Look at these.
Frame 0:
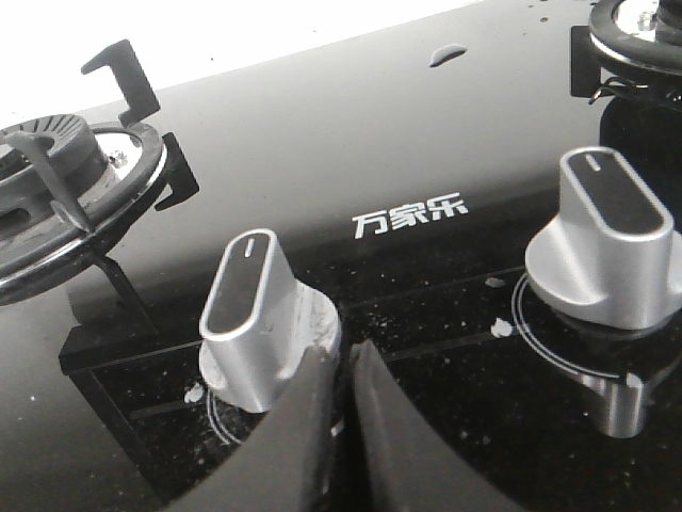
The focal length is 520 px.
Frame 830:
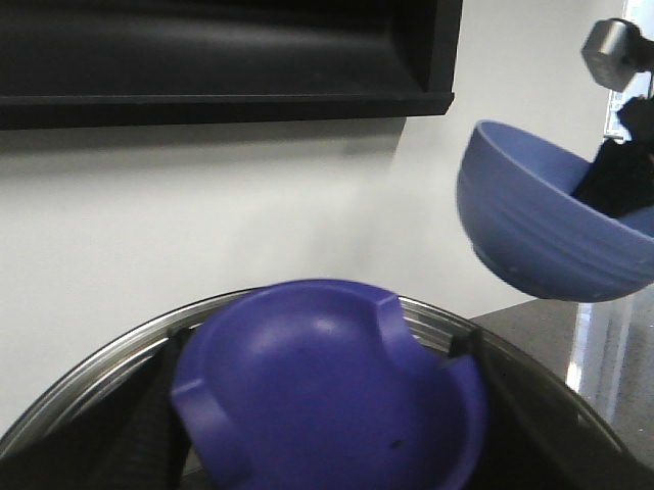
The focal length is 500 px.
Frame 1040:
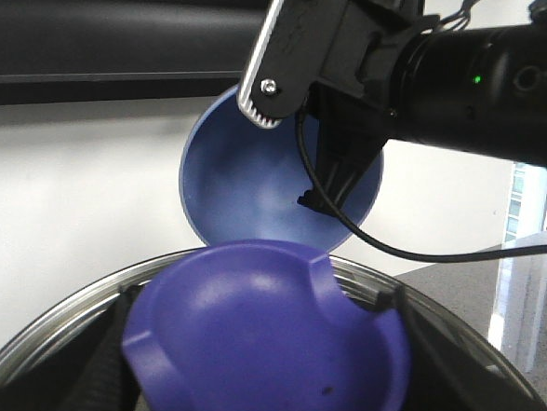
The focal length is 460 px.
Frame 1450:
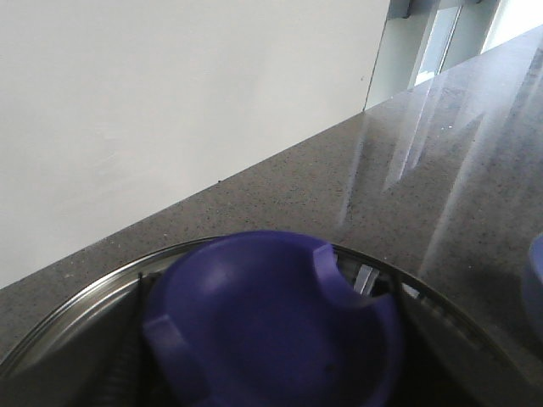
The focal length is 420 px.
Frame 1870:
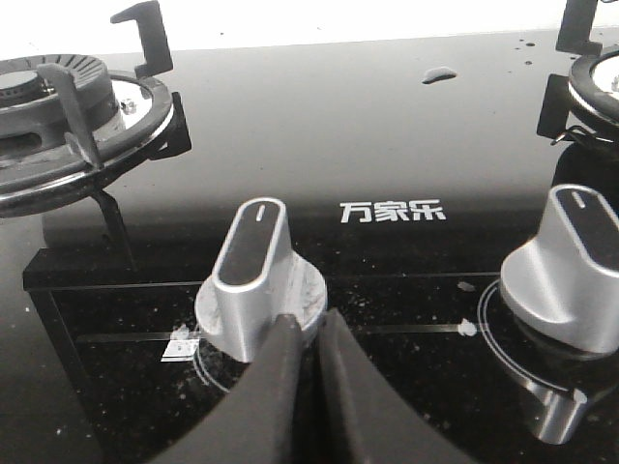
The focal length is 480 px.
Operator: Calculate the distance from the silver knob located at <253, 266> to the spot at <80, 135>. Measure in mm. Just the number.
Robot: 162
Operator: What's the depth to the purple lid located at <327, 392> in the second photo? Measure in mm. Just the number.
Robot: 103
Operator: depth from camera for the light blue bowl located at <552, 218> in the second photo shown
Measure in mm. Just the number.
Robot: 284
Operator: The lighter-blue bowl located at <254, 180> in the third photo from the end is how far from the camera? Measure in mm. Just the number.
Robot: 347
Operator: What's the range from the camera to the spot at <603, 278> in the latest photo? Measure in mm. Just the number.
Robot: 128
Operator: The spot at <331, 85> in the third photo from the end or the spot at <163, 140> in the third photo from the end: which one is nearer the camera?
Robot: spot at <331, 85> in the third photo from the end
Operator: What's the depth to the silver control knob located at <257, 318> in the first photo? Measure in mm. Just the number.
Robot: 133
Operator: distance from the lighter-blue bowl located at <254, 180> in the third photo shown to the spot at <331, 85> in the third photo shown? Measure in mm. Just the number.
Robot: 156
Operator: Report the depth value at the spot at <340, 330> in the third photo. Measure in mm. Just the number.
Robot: 100
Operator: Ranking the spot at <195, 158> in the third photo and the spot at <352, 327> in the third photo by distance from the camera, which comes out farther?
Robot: spot at <195, 158> in the third photo
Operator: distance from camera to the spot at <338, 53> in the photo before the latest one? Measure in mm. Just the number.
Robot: 577
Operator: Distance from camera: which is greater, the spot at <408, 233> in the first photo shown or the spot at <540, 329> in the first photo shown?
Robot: spot at <408, 233> in the first photo shown
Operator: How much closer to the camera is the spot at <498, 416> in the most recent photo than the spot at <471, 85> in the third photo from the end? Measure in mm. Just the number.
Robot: 53
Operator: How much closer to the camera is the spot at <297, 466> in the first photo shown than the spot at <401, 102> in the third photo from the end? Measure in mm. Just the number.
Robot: 150
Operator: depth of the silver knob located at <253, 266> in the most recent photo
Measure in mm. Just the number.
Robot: 137
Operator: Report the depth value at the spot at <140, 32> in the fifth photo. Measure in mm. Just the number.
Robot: 347
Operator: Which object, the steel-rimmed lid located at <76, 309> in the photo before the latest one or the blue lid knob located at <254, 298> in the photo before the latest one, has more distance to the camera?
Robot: steel-rimmed lid
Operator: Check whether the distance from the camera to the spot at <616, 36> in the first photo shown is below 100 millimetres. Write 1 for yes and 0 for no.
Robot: 0
